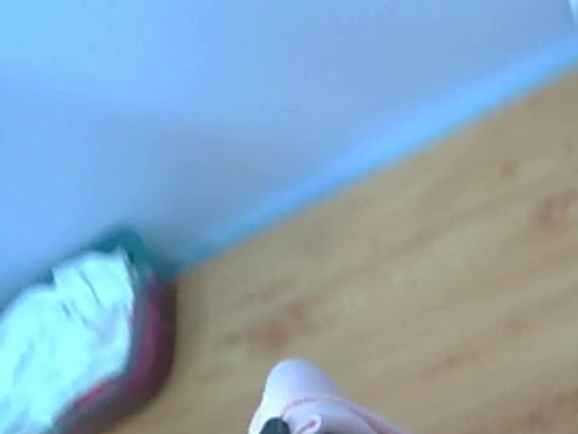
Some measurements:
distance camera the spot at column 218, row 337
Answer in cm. ~91.9 cm
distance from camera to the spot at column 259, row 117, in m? ~0.895 m
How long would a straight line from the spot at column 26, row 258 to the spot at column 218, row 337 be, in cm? ~31.4 cm
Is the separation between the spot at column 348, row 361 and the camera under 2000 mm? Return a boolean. true
